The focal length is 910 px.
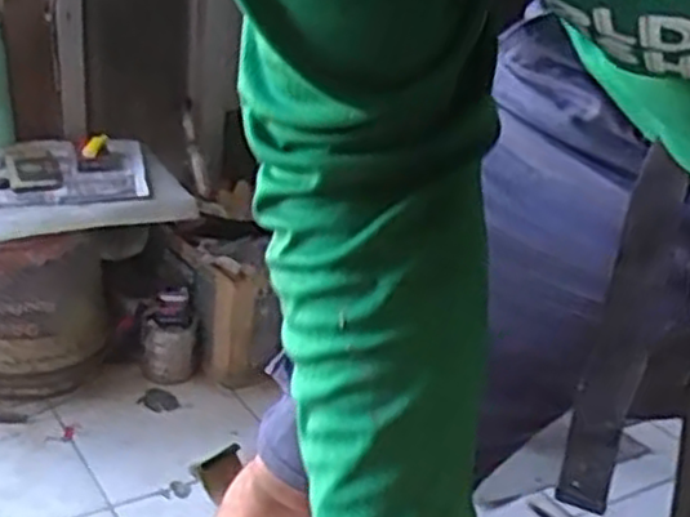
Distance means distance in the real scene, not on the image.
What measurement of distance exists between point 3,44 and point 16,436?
669 millimetres

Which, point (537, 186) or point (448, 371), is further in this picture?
point (537, 186)

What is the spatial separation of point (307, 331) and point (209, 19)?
1.42m

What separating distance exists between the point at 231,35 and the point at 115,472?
2.863ft

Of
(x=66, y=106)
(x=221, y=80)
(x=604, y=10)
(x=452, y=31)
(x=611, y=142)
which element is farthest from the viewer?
(x=221, y=80)

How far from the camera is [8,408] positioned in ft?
4.57

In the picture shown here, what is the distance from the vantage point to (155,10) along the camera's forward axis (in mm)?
1615

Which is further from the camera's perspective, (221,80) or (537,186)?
(221,80)

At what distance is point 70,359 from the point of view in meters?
1.47

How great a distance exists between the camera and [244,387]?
1531 millimetres

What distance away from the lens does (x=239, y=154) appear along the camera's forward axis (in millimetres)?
1871

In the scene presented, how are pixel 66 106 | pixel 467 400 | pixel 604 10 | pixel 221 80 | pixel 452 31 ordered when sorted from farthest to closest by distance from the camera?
pixel 221 80 > pixel 66 106 > pixel 467 400 > pixel 452 31 > pixel 604 10

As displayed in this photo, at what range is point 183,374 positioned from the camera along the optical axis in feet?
4.97

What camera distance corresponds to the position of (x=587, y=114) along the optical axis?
0.56 m

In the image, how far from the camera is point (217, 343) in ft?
4.98

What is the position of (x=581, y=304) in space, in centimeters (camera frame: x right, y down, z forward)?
(14.1, 3.0, 57.9)

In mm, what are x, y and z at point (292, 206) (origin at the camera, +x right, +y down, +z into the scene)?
(-23, -22, 397)

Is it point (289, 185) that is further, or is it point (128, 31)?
point (128, 31)

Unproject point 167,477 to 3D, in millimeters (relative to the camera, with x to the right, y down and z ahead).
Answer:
(-259, 321, 1286)

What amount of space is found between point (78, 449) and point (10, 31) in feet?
2.38

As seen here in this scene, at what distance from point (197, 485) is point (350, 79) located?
102.1 centimetres

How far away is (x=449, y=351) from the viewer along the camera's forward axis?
0.38 m

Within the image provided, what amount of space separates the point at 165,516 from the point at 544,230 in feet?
2.70
